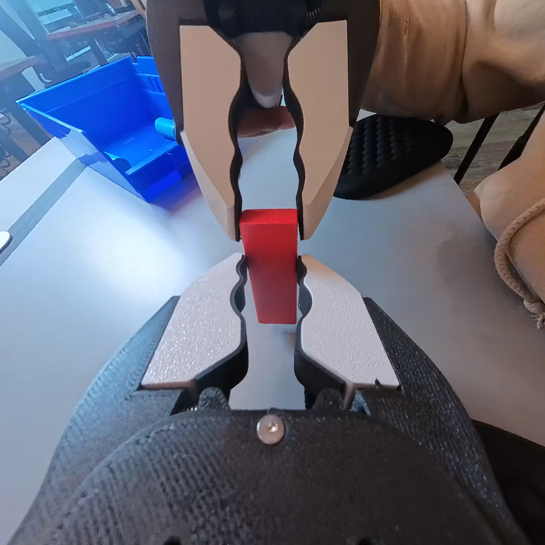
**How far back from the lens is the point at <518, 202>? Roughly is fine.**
17 cm

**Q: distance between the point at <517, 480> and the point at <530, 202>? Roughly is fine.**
17 cm

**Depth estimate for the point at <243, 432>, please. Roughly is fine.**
5 cm

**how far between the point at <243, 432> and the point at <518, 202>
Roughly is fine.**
24 cm

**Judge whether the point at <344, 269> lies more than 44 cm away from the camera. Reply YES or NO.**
NO

